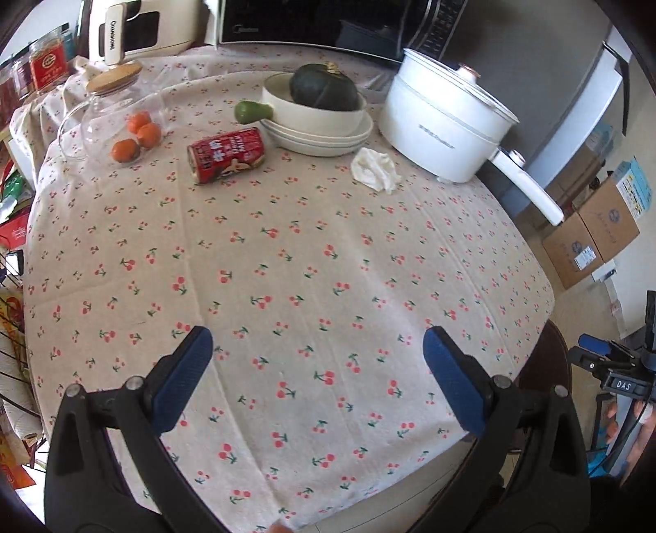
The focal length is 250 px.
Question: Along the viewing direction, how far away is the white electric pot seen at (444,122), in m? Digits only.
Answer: 0.297

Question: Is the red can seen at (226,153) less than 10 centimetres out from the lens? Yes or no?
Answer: No

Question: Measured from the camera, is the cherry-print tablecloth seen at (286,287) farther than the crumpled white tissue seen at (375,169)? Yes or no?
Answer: No

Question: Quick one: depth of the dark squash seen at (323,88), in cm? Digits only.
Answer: 27.1

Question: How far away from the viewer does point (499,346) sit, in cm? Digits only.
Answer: 23.3

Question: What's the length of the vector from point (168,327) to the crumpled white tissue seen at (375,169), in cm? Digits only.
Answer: 29.8

